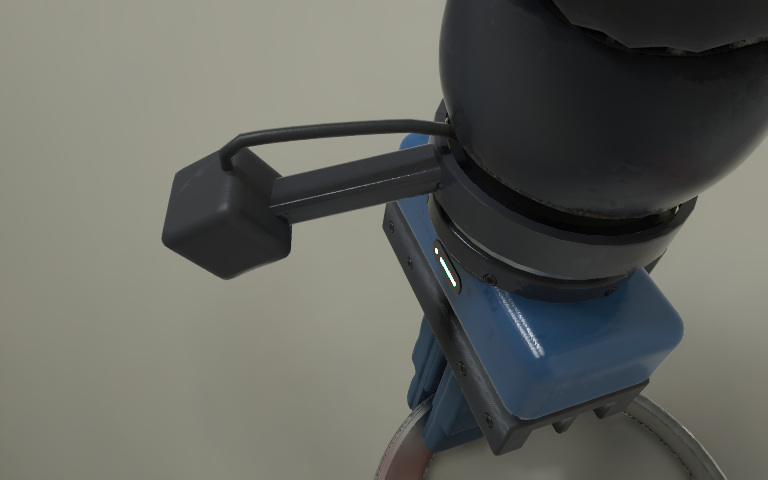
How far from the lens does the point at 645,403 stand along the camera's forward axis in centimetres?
23.5

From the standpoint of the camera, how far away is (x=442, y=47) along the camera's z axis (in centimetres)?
14.0

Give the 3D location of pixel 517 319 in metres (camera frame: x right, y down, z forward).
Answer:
(0.034, 0.020, 0.160)

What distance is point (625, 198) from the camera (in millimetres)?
128

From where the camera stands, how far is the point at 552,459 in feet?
0.889

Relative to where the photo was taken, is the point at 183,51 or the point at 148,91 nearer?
the point at 183,51

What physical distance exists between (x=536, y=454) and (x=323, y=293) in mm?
230

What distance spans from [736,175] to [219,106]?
378 millimetres

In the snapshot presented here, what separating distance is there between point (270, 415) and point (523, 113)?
46.6cm

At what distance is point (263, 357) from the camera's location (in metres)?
0.532

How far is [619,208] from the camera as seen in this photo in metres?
0.131

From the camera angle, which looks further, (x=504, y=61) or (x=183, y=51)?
(x=183, y=51)

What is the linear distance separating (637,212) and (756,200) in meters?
0.178

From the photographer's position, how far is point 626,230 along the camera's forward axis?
0.150 meters

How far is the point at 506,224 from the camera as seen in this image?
0.468 ft

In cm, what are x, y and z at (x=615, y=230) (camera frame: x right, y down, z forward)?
(5.5, -0.2, 14.9)

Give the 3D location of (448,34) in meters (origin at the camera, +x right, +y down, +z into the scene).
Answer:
(0.014, -0.045, 0.137)

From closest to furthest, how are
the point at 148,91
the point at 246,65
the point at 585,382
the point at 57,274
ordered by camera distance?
1. the point at 585,382
2. the point at 246,65
3. the point at 148,91
4. the point at 57,274

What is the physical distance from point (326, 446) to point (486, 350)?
0.360m

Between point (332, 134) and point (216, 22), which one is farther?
point (216, 22)

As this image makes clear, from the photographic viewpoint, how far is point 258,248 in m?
0.152

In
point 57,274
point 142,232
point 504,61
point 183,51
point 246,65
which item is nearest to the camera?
point 504,61

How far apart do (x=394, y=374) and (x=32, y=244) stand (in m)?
0.611
